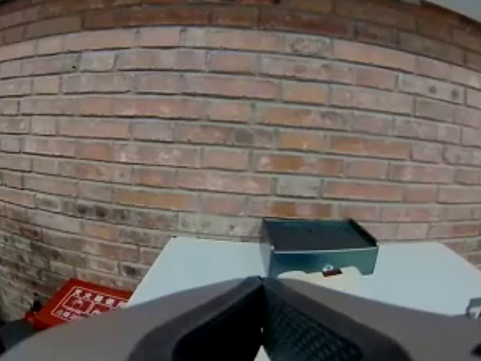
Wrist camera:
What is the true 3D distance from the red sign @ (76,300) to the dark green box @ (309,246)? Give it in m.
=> 0.698 metres
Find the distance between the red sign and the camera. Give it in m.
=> 0.549 metres
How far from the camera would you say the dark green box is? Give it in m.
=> 0.479 metres
